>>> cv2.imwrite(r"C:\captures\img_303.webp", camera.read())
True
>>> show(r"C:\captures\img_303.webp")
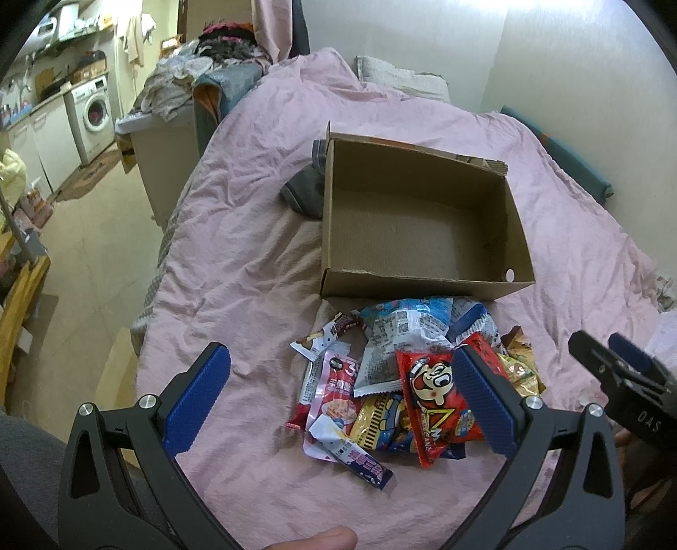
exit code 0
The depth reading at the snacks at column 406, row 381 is twenty centimetres.
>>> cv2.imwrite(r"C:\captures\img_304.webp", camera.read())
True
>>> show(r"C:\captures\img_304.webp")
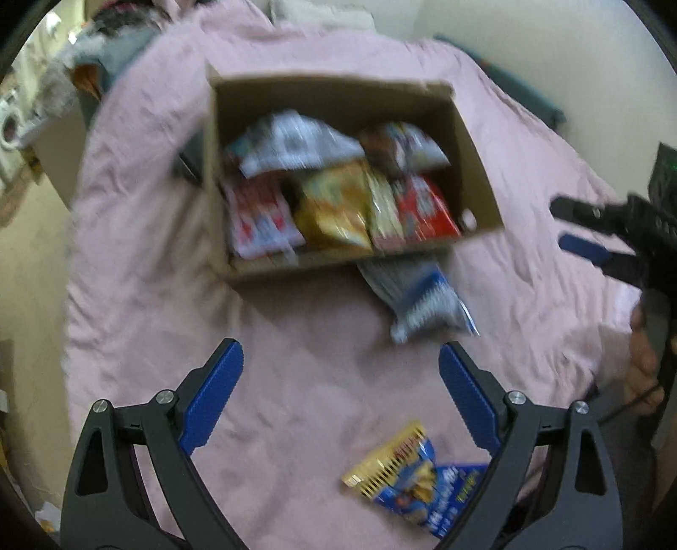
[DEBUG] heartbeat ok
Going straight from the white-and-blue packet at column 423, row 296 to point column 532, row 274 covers twenty-four centimetres.
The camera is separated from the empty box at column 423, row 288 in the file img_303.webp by twenty-seven centimetres.
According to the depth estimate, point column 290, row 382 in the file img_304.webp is twenty centimetres from the camera.
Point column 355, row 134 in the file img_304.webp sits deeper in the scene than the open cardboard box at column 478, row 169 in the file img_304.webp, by six centimetres.
